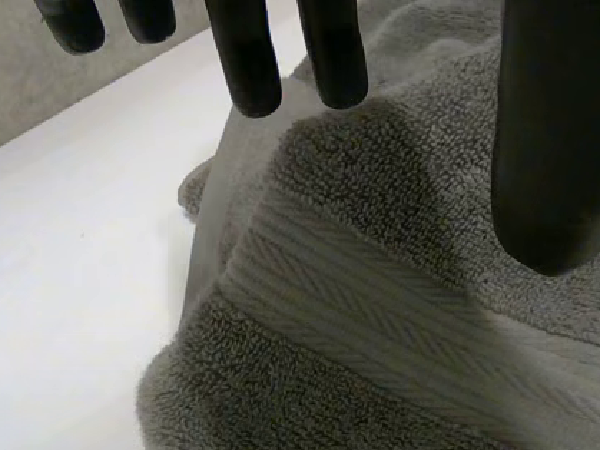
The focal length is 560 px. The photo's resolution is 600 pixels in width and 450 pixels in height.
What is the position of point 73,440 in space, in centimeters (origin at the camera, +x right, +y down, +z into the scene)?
(-9.1, 8.7, 23.2)

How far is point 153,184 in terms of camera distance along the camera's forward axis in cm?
39.2

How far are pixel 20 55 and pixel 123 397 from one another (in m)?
0.553

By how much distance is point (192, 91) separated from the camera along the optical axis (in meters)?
0.528

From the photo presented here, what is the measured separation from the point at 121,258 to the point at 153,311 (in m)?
0.065

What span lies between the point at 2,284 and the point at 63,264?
0.050 meters

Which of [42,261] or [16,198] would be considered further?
[16,198]

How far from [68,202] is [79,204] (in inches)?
0.72

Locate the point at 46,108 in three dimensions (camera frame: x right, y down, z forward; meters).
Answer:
(-0.308, -0.142, 0.684)

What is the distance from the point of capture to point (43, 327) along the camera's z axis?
1.003 feet

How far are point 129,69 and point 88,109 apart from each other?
91 millimetres

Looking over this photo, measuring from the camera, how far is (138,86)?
62.4 centimetres

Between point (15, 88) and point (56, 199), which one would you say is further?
point (15, 88)

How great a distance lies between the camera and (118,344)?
26.6cm

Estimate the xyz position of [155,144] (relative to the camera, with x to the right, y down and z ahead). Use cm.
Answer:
(-11.7, -6.6, 45.5)

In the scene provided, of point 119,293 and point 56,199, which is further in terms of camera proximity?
point 56,199

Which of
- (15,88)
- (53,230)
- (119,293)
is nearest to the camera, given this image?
(119,293)

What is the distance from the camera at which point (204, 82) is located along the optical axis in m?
0.534

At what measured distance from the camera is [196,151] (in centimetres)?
40.9

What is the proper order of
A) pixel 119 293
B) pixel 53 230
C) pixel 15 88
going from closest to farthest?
pixel 119 293 < pixel 53 230 < pixel 15 88

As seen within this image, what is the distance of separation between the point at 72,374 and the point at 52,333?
43mm

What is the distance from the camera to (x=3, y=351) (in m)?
0.305

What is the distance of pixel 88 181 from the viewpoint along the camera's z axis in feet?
1.481
